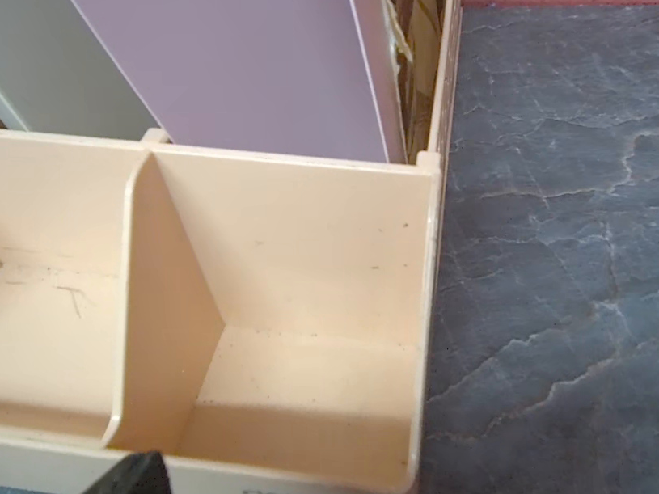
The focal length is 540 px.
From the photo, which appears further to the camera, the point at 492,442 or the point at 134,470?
the point at 492,442

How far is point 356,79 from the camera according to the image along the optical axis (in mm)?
147

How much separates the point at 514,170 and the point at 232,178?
0.17 metres

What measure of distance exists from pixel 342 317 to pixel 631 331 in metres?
0.12

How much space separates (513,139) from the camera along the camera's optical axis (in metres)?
0.29

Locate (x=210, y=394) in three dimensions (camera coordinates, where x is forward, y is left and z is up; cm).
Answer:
(21.3, 4.1, -4.8)

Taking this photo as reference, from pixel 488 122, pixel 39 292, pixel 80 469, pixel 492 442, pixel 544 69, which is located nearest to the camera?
pixel 80 469

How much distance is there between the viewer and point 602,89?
1.020 ft

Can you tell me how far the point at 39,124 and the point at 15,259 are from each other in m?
0.06

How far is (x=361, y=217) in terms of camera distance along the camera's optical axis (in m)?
0.16

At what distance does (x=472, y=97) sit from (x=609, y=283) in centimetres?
14.1

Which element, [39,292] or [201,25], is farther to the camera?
[39,292]

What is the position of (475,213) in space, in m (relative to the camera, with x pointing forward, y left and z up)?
(0.262, -0.073, 0.016)

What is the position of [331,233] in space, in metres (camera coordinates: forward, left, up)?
(0.173, -0.002, 0.005)

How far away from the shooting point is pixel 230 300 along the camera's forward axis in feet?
0.72

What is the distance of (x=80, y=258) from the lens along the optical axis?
0.712 ft

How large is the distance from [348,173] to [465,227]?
0.12 metres

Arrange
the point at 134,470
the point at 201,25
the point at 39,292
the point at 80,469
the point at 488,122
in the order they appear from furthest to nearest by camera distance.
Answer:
the point at 488,122
the point at 39,292
the point at 80,469
the point at 201,25
the point at 134,470

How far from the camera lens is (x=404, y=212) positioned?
15.7cm

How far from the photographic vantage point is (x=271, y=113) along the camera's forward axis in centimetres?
15.7

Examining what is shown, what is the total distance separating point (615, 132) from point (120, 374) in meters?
0.27

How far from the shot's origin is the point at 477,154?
0.29m

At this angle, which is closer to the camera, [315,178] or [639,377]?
[315,178]
